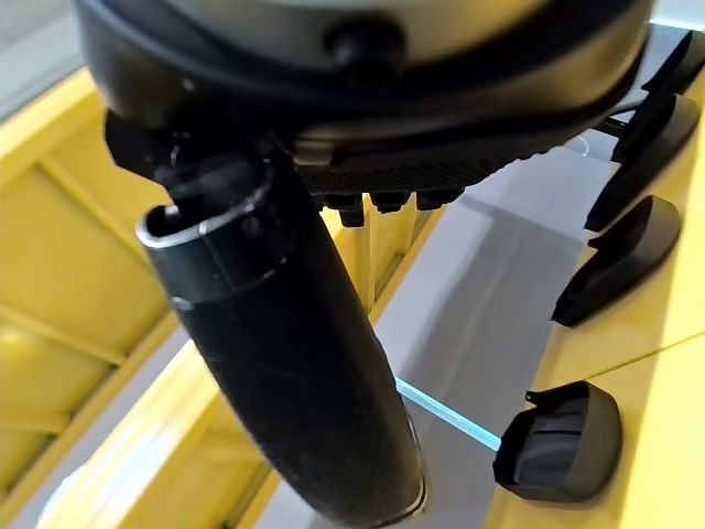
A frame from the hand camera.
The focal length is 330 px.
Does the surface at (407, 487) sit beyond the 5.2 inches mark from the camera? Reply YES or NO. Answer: NO
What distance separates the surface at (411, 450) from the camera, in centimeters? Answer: 9.4 centimeters
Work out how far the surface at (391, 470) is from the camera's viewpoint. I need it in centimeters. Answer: 8.9 centimeters
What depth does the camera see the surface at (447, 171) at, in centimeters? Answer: 7.0 centimeters
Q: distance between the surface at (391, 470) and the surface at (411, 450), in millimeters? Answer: 8 millimeters
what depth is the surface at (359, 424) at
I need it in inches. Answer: 3.1 inches
